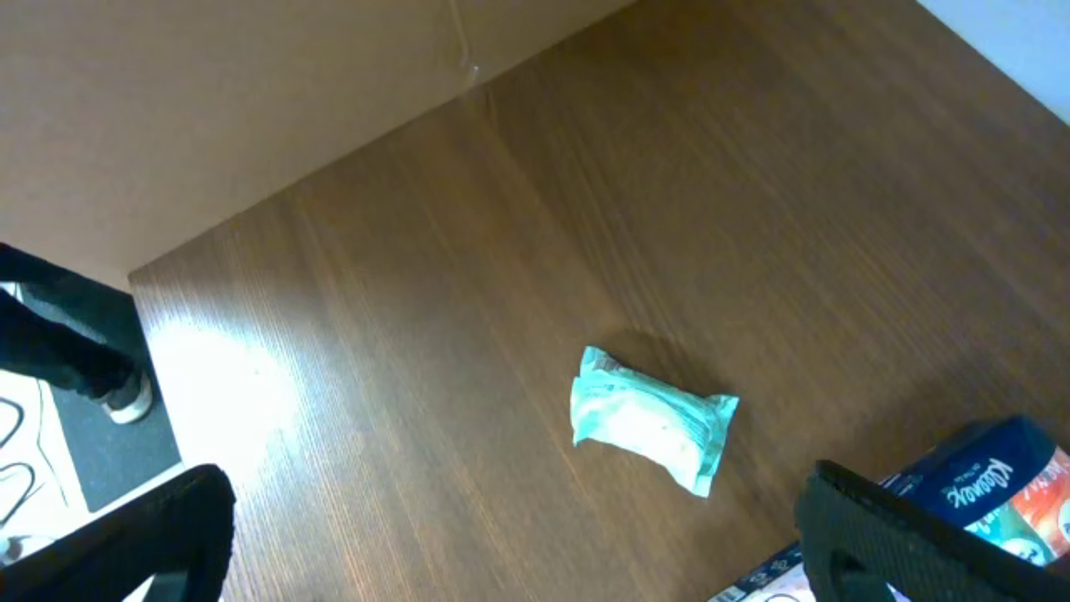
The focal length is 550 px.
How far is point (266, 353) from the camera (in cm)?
48.0
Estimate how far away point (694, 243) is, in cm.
47.1
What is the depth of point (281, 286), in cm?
50.1
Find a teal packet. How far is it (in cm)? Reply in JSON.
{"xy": [637, 415], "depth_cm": 39.0}
